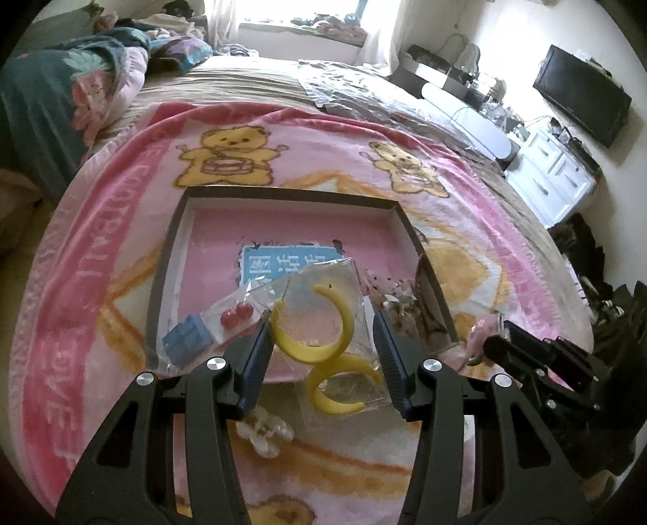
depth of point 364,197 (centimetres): 34.4
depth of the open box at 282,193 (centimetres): 31.3
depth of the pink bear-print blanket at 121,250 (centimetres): 23.4
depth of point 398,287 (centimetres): 27.4
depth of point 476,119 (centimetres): 138.6
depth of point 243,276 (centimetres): 25.8
